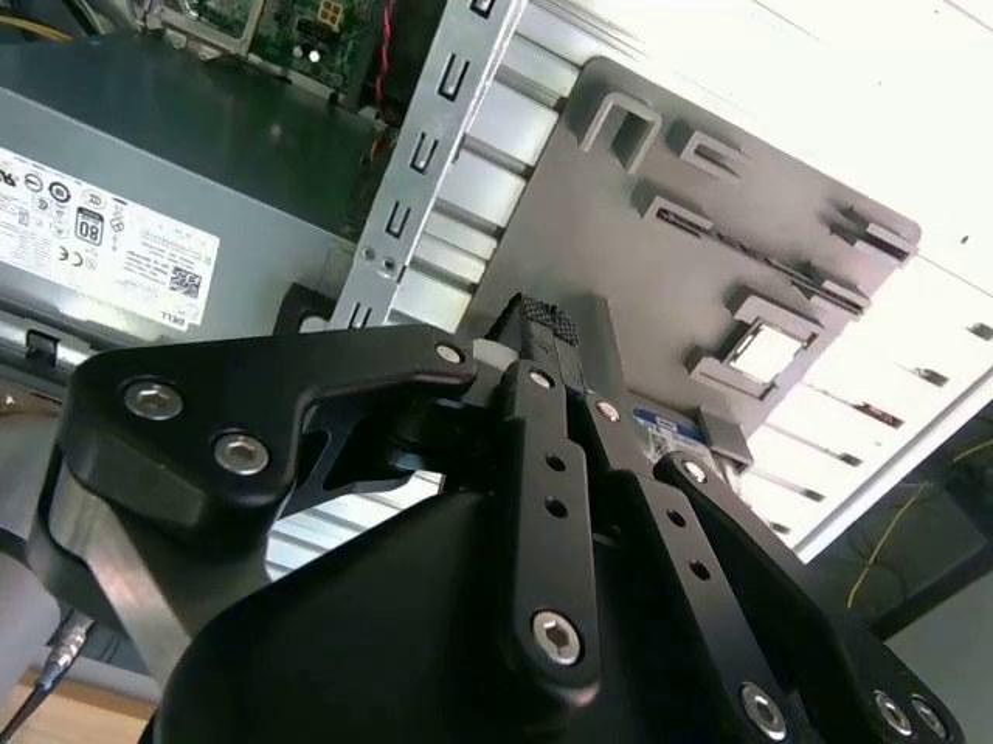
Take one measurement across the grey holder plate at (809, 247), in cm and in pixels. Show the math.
Physical span ~ 16.7 cm
Opposite edges: (636, 392), (758, 141)
Apparent span = sqrt((758 - 636)**2 + (392 - 141)**2) = 279 px
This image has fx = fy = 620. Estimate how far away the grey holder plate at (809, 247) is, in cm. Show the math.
Distance from the camera = focal length * physical span / apparent span = 620 * 16.7 / 279 = 37.1 cm
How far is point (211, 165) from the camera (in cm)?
20.6
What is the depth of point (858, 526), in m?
1.602
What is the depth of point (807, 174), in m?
0.334
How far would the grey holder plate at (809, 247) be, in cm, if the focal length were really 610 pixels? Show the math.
Distance from the camera = focal length * physical span / apparent span = 610 * 16.7 / 279 = 36.5 cm
